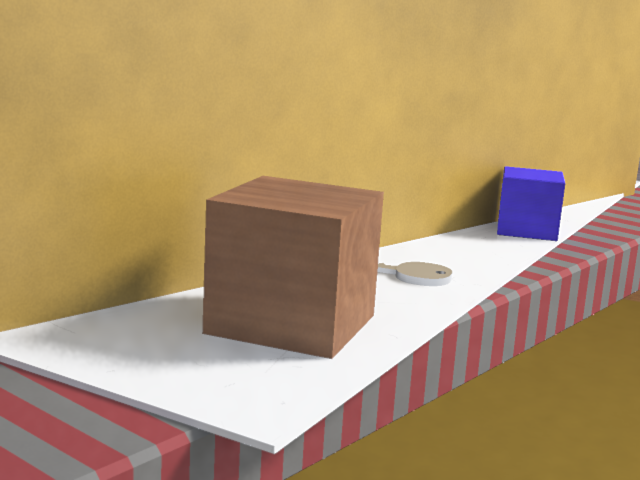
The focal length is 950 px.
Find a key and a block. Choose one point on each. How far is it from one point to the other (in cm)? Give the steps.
Key: pixel (419, 273), depth ≈ 34.9 cm
Block: pixel (531, 203), depth ≈ 41.5 cm
Difference in the image plane ≈ 6.3 cm
Depth difference = 41.5 - 34.9 = 6.6 cm
Total distance = sqrt(difference in the image plane^2 + depth difference^2) = sqrt(6.3^2 + 6.6^2) = 9.1 cm
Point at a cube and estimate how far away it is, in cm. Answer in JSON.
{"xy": [291, 264], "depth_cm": 27.0}
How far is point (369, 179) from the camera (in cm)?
37.6
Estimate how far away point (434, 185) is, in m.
0.407
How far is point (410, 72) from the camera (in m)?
0.379
